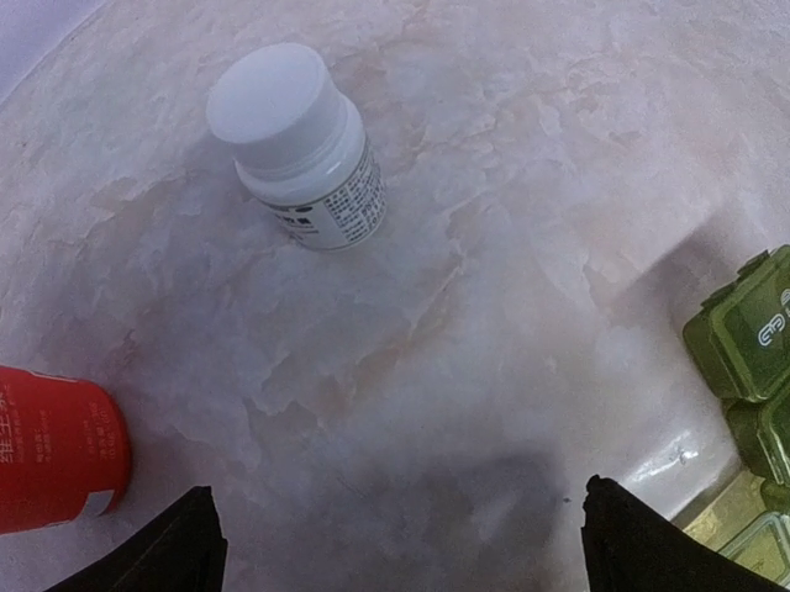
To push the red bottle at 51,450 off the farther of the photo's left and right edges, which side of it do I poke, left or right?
left
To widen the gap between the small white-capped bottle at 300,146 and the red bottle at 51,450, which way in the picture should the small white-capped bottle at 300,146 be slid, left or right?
right
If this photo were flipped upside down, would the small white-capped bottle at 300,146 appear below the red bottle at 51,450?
yes
